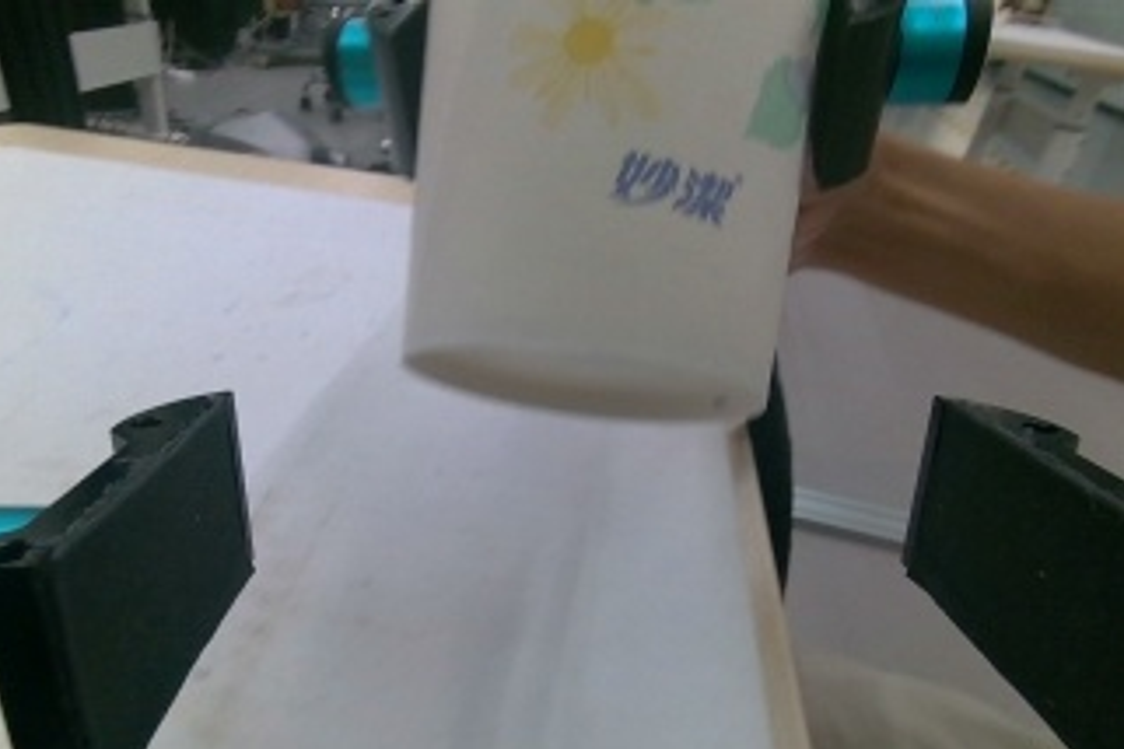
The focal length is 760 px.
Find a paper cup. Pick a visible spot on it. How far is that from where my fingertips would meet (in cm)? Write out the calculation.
Where the fingertips would meet: pixel (572, 470), depth ≈ 11.4 cm
Paper cup: pixel (614, 127), depth ≈ 8.8 cm
Ahead = object depth - fingertip depth = 8.8 - 11.4 = -2.6 cm
Right of the fingertips ≈ 0.3 cm
Down from the fingertips ≈ -4.1 cm
Total distance = √(ahead² + right² + down²) = √((-2.6)² + 0.3² + (-4.1)²) = 4.9 cm
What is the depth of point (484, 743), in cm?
19.5
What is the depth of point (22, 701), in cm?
6.2
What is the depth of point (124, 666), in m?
0.07
